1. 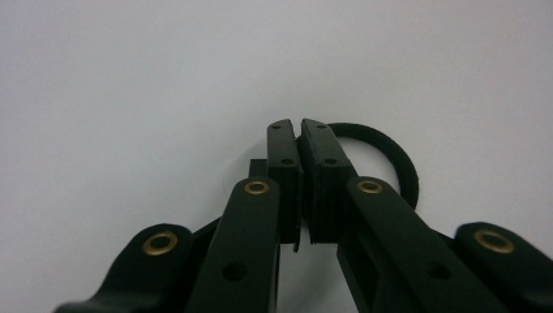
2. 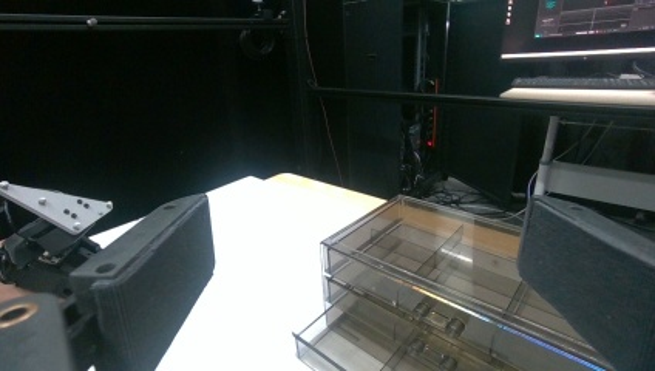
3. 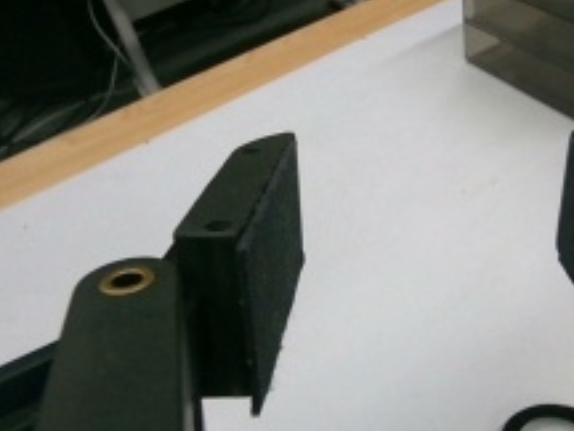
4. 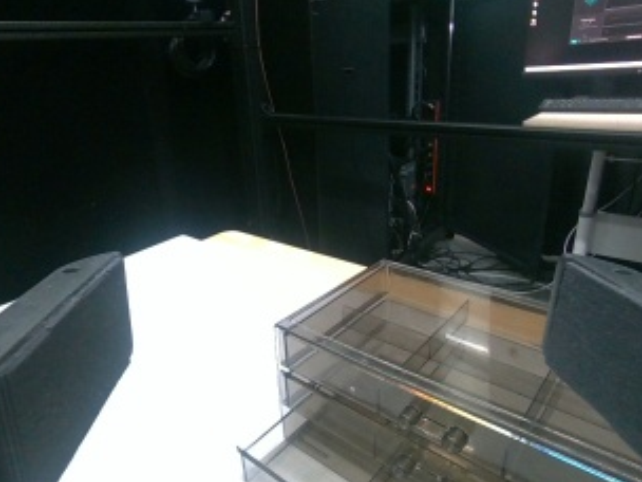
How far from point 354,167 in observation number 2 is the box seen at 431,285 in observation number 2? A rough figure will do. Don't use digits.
One hundred sixty-seven centimetres.

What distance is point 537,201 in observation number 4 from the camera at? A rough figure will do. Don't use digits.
One hundred seventy-three centimetres.

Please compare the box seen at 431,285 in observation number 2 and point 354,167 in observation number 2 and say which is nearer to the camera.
The box seen at 431,285 in observation number 2.

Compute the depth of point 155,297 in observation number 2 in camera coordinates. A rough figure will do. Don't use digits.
Six centimetres.

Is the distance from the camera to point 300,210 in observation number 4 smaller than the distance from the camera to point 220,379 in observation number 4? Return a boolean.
False

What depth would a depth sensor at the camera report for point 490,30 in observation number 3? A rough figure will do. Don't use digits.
Thirty-nine centimetres.

